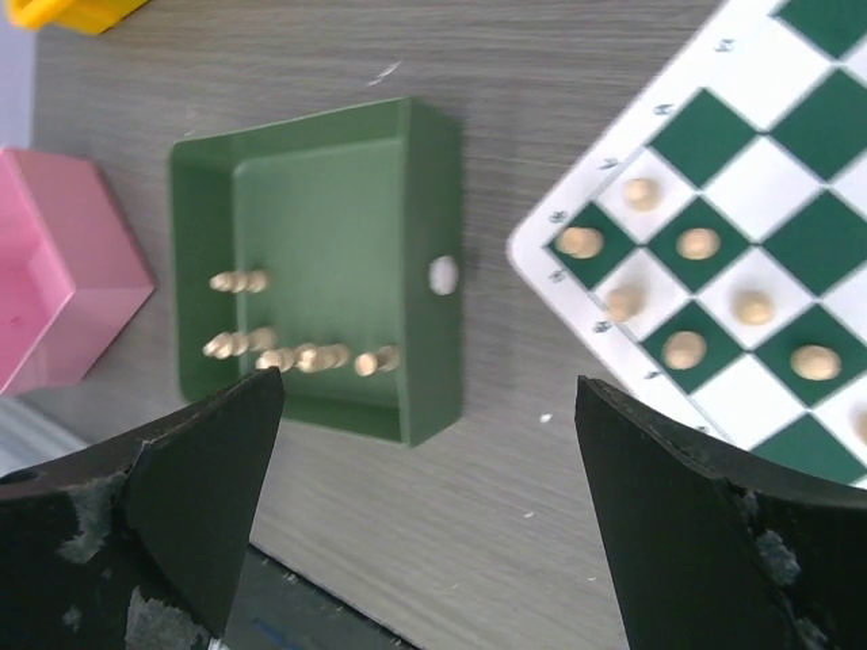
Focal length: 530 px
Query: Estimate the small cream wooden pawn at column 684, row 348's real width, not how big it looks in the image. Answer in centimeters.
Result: roughly 1.9 cm
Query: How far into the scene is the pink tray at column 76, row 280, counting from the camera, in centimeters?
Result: It's roughly 40.3 cm from the lens.
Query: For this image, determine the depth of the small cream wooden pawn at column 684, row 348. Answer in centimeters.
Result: The depth is 25.6 cm.
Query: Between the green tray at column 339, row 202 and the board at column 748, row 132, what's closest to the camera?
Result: The board is nearer.
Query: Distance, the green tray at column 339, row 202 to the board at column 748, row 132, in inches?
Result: Approximately 9.6 in.
